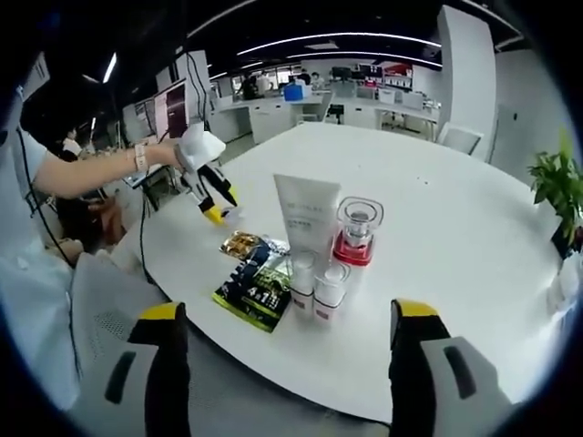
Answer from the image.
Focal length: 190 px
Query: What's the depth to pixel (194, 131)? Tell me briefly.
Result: I'd estimate 0.268 m.
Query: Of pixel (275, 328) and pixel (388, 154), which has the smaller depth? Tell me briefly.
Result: Pixel (275, 328) is closer to the camera.
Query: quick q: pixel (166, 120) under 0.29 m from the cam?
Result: no
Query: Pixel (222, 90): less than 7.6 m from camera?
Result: yes
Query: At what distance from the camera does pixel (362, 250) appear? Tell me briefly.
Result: Roughly 0.162 m from the viewpoint.
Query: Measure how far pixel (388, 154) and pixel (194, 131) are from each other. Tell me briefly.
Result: About 0.663 m.
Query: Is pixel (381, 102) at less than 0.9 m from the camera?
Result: no
